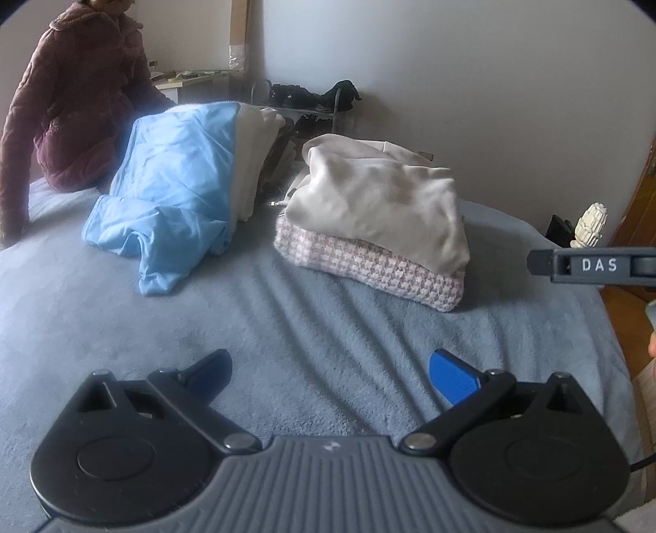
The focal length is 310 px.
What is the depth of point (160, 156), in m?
0.420
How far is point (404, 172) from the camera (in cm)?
43.9
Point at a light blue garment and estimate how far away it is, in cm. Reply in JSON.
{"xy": [165, 210], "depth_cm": 40.6}
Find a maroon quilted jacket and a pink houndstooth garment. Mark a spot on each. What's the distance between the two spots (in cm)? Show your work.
Maroon quilted jacket: at (108, 93), depth ≈ 57.3 cm
Pink houndstooth garment: at (363, 261), depth ≈ 39.8 cm
Gap across the image ≈ 85.6 cm
Depth gap = 57.3 - 39.8 = 17.5 cm
Straight-line distance = √(gap across the image² + depth gap²) = √(85.6² + 17.5²) = 87.4 cm
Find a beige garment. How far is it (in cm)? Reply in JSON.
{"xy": [379, 193], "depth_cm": 35.5}
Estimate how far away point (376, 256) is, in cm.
39.3
